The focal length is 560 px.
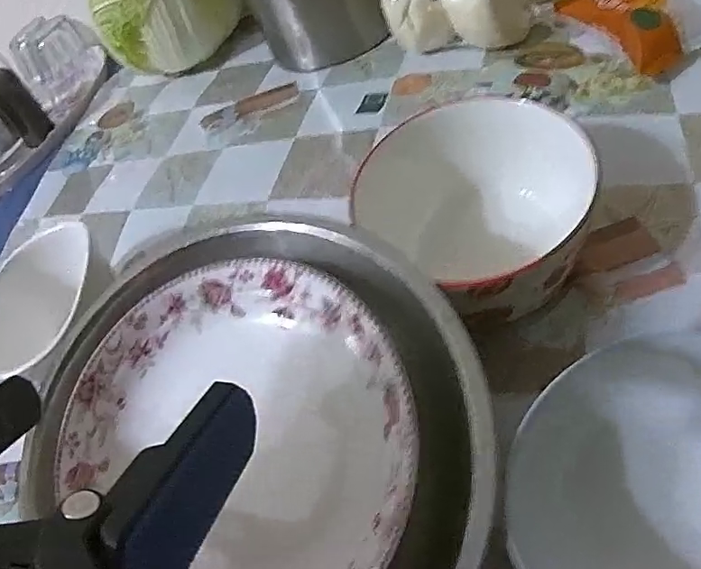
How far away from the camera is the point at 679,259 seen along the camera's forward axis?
241mm

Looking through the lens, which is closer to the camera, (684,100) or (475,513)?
(475,513)

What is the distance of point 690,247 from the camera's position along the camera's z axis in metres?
0.24

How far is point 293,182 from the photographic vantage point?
0.37m

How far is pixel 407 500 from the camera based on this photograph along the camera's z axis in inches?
6.94

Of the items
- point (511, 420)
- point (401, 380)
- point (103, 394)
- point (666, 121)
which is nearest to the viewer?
point (401, 380)

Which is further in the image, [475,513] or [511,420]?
[511,420]

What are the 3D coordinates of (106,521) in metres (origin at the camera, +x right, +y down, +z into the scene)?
(-0.040, 0.037, 0.076)

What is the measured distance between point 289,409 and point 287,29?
327 mm

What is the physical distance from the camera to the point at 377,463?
21.0 cm

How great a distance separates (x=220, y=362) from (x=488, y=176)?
0.17 m

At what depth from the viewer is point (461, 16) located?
35.8 cm

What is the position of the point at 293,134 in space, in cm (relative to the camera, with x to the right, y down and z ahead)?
(-4.5, -10.9, 40.0)

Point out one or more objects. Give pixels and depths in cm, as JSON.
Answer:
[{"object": "plain white plate", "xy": [642, 500], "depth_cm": 18.3}]

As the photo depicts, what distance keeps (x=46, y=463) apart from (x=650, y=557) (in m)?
0.28

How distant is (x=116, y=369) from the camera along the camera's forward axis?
0.27 m

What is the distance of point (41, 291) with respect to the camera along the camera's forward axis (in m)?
0.36

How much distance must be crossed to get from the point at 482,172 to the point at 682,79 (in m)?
0.17
